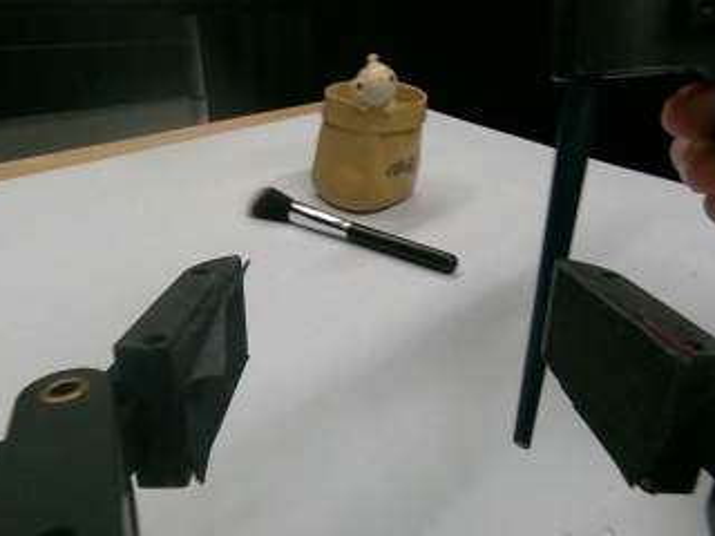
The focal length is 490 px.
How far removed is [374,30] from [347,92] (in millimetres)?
1075

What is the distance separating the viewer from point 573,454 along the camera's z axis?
19.6 cm

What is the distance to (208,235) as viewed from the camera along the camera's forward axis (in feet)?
1.055

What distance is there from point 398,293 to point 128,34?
171.5 centimetres

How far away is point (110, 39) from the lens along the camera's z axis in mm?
1559

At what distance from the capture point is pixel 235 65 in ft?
6.325

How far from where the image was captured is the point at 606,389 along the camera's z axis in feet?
0.270

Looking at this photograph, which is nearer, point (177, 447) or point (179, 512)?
point (177, 447)

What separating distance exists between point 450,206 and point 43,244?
0.283 meters

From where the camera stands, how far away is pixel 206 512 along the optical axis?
16.5 cm

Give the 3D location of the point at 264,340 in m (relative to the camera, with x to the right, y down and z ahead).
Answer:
(-0.046, 0.036, 0.239)

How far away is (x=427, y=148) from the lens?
19.32 inches

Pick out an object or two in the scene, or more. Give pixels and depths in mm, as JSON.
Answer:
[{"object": "yellow sack-shaped holder", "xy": [367, 152], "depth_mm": 332}, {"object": "black powder brush", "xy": [354, 231], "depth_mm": 317}]

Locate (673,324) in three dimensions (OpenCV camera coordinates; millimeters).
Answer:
(49, 9, 75)

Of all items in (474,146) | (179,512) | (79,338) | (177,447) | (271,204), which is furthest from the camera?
(474,146)

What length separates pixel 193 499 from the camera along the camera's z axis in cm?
16.8

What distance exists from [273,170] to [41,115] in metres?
1.486

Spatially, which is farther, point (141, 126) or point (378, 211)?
point (141, 126)
